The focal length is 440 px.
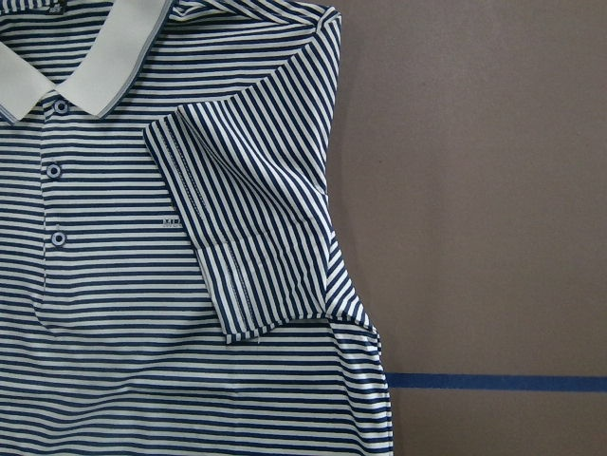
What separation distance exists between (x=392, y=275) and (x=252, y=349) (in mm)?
107

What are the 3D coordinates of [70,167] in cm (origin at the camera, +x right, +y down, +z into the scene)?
(-17.0, -4.3, 31.9)

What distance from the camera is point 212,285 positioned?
30.0 centimetres

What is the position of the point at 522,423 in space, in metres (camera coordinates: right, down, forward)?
(0.141, 0.127, 0.283)

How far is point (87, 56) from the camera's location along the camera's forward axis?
32.2 cm

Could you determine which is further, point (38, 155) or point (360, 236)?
point (38, 155)

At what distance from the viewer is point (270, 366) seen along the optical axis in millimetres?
296

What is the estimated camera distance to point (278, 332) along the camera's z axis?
298 mm

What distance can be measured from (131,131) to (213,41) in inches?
3.53

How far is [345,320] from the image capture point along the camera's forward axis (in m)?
0.291

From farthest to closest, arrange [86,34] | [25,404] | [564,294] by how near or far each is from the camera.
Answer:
[86,34] > [25,404] > [564,294]

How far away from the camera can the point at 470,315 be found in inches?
11.49

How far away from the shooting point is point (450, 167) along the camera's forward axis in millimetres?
300

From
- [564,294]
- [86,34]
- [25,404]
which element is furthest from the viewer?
[86,34]

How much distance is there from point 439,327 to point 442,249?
2.05 inches

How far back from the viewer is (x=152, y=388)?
302 millimetres

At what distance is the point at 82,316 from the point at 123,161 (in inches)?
4.55

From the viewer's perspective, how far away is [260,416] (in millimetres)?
295

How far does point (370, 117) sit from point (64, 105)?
22.7 cm

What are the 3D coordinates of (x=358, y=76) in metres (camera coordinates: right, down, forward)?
(0.039, -0.107, 0.312)

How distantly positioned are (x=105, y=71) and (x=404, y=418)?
321 millimetres

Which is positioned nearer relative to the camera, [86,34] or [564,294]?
[564,294]
